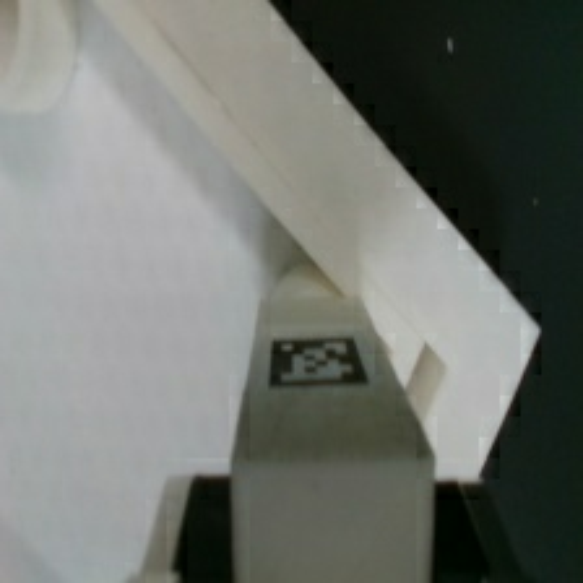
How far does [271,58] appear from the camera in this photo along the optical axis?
0.116 m

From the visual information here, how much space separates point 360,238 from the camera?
0.122 m

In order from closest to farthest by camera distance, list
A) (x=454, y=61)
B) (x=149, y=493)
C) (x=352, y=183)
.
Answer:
(x=352, y=183), (x=454, y=61), (x=149, y=493)

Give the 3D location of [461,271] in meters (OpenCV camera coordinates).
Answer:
(0.049, -0.003, 0.122)

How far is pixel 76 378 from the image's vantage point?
159 millimetres

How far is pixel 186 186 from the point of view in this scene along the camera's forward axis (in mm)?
148

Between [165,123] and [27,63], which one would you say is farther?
[165,123]

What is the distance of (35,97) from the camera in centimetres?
13.2

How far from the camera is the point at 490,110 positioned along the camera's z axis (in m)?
0.143

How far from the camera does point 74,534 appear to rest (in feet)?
0.552

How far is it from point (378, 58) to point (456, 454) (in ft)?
0.255

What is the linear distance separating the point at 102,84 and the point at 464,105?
4.96 inches

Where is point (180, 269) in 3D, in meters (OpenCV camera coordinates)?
(-0.042, -0.004, 0.152)

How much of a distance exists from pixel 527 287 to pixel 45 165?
17.6 centimetres

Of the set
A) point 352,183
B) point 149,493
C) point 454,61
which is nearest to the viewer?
point 352,183

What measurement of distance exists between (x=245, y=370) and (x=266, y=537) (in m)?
0.095

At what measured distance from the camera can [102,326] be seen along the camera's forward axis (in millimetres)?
156

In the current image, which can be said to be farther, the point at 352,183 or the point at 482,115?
the point at 482,115

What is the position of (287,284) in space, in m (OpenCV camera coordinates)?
(-0.003, 0.000, 0.144)

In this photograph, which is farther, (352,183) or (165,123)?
(165,123)

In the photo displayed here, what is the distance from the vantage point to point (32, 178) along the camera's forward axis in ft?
0.491

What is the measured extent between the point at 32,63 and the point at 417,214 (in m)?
0.118

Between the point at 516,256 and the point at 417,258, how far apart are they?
0.050 metres
